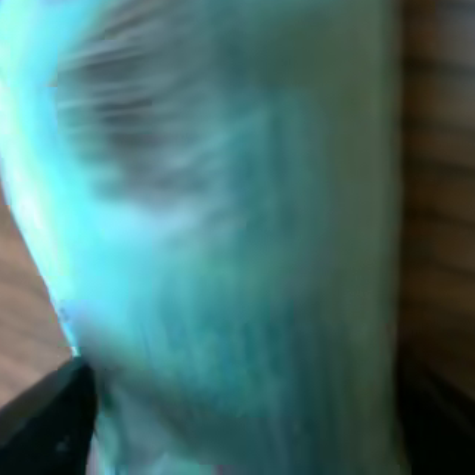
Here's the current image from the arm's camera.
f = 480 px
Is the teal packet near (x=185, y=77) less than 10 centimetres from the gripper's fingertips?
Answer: Yes.
